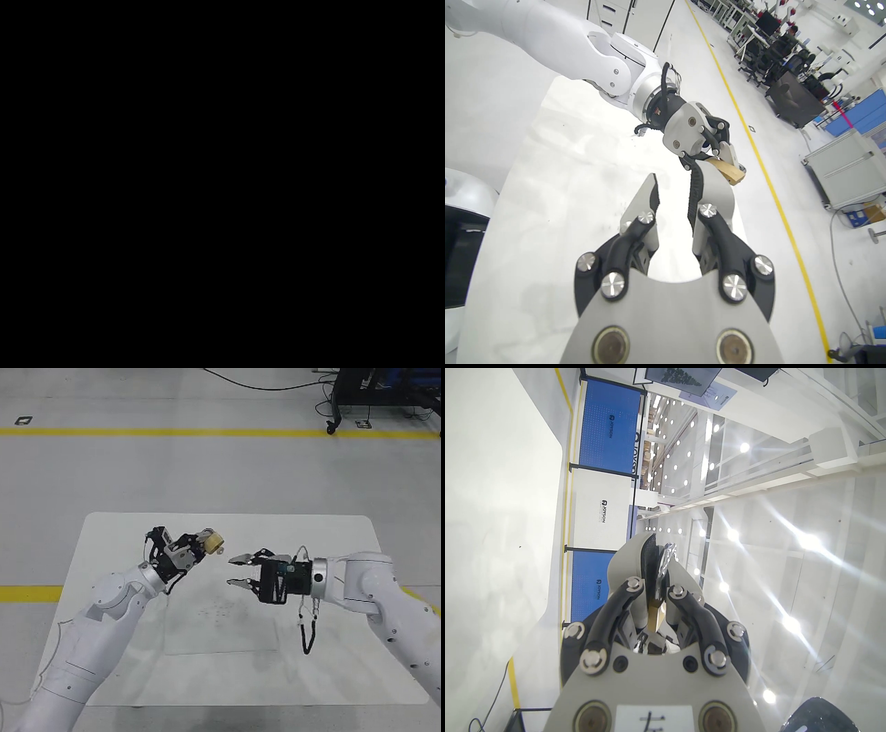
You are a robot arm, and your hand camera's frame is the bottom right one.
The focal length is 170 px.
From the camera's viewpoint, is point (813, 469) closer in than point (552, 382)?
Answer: Nope.
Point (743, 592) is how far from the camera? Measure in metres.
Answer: 7.67 m.
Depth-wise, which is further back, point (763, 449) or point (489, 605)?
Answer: Point (763, 449).
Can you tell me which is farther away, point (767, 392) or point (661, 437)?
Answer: Point (661, 437).
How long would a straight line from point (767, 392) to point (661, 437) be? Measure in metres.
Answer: 11.39 m.
